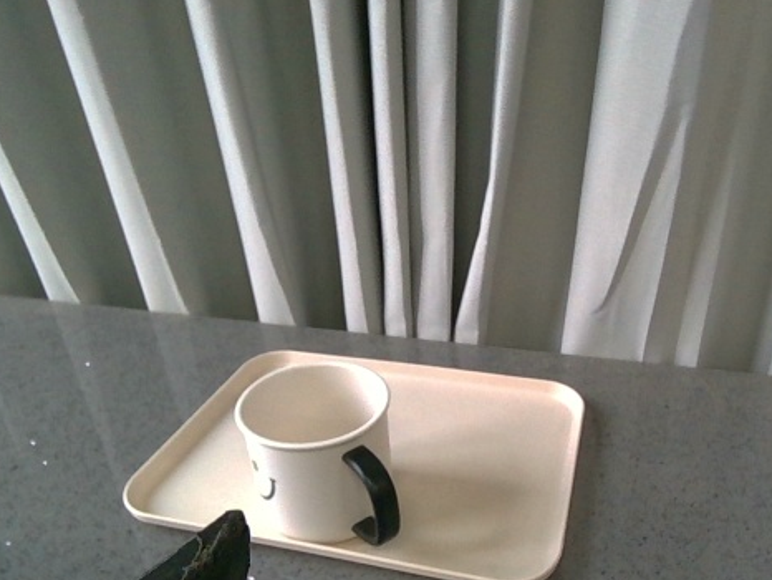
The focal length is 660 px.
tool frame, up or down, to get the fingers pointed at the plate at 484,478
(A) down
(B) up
A
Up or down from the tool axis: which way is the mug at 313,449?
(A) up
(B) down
B
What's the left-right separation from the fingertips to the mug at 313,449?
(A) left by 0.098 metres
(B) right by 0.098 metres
A
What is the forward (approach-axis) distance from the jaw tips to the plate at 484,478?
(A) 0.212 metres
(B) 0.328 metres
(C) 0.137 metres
B
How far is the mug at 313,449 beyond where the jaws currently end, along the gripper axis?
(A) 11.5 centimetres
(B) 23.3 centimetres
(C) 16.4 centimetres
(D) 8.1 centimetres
B
